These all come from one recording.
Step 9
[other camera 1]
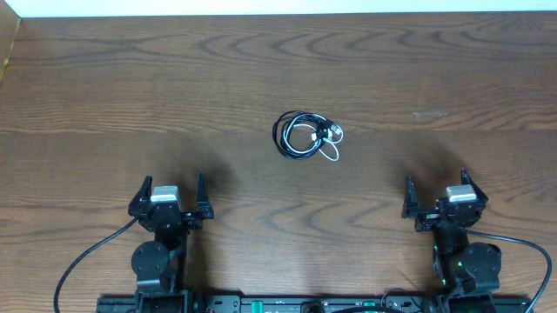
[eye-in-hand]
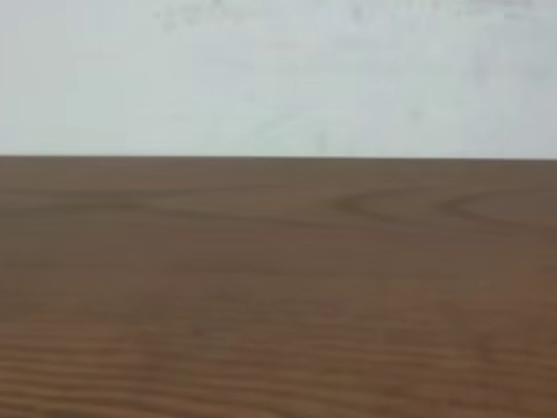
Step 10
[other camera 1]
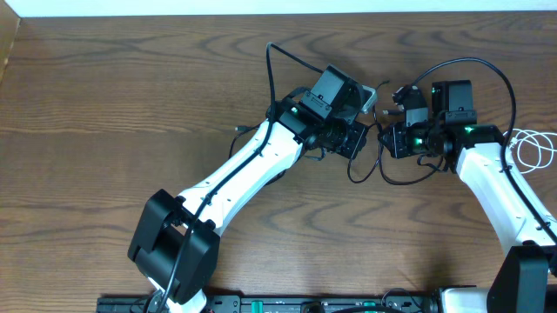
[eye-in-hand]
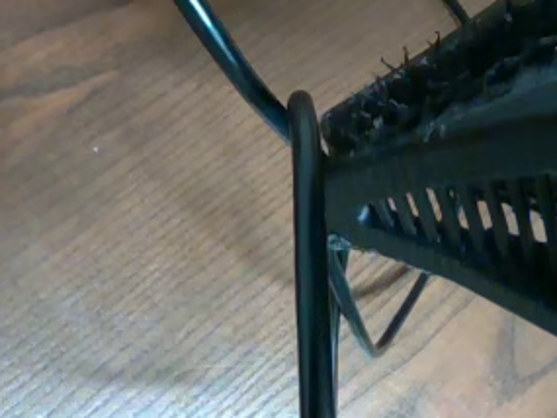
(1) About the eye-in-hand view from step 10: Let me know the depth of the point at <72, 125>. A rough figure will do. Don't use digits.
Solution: nine inches
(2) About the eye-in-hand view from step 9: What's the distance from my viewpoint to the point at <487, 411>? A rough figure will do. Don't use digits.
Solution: twelve inches
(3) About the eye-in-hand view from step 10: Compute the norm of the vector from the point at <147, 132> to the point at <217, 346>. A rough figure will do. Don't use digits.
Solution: three inches
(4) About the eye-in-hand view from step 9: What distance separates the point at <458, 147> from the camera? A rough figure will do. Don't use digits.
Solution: twenty-four inches
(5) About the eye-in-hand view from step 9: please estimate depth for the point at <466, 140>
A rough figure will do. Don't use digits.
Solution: twenty-three inches
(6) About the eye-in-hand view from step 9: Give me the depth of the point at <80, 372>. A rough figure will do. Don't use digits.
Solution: fourteen inches
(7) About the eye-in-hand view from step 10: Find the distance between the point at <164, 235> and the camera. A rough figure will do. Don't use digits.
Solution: ten inches
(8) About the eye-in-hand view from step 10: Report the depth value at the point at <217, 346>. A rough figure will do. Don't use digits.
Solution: ten inches
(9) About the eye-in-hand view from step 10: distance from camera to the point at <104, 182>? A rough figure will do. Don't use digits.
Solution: nine inches
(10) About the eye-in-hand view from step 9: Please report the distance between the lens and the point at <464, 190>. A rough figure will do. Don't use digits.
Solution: twenty-two inches
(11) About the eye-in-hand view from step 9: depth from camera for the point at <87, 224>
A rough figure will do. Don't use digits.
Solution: twenty-one inches
